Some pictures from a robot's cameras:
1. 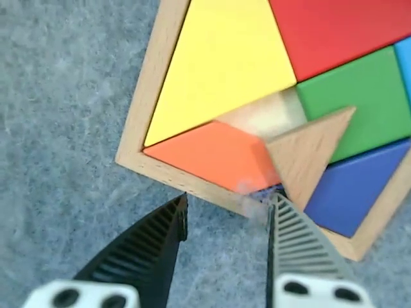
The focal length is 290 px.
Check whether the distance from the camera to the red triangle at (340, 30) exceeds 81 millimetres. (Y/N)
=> Y.
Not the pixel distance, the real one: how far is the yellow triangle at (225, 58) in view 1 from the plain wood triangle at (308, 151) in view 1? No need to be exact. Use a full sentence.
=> Between the yellow triangle at (225, 58) in view 1 and the plain wood triangle at (308, 151) in view 1, the distance is 50 millimetres.
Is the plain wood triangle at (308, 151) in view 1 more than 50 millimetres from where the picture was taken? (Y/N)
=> Y.
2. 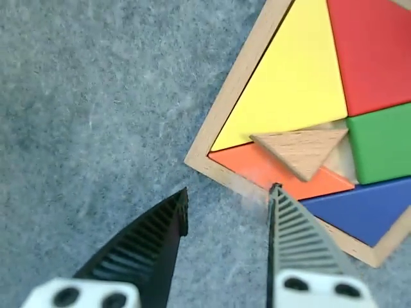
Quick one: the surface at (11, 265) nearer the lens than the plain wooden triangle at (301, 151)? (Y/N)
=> N.
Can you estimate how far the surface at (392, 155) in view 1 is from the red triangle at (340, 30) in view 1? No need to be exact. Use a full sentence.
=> The real-world distance between the red triangle at (340, 30) in view 1 and the surface at (392, 155) in view 1 is approximately 53 millimetres.
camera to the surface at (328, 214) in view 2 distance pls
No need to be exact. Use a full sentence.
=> The camera is separated from the surface at (328, 214) in view 2 by 156 millimetres.
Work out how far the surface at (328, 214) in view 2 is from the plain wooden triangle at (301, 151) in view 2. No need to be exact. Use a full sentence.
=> The 3D distance between the surface at (328, 214) in view 2 and the plain wooden triangle at (301, 151) in view 2 comes to 39 millimetres.
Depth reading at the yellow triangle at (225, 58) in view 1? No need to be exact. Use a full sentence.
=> Measured from the camera, the yellow triangle at (225, 58) in view 1 is 114 millimetres away.
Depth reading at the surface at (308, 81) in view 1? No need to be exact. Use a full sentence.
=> The photo places the surface at (308, 81) in view 1 at a depth of 111 millimetres.
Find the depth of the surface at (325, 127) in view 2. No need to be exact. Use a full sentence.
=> The estimated depth of the surface at (325, 127) in view 2 from the camera is 145 millimetres.
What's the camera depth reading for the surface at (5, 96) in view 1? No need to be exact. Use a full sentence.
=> The surface at (5, 96) in view 1 lies at roughly 142 millimetres from the camera.
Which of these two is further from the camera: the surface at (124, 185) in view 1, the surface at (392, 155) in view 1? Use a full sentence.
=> As for the surface at (124, 185) in view 1 and the surface at (392, 155) in view 1, the farther away is the surface at (124, 185) in view 1.
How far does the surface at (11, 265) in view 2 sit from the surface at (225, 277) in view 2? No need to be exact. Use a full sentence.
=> The real-world distance between the surface at (225, 277) in view 2 and the surface at (11, 265) in view 2 is approximately 156 millimetres.
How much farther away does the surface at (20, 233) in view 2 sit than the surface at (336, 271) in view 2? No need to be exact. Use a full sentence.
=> The distance from the camera to the surface at (20, 233) in view 2 minus the distance to the surface at (336, 271) in view 2 comes out to 121 millimetres.
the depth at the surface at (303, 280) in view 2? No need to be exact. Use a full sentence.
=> Relative to the camera, the surface at (303, 280) in view 2 sits at a depth of 76 millimetres.
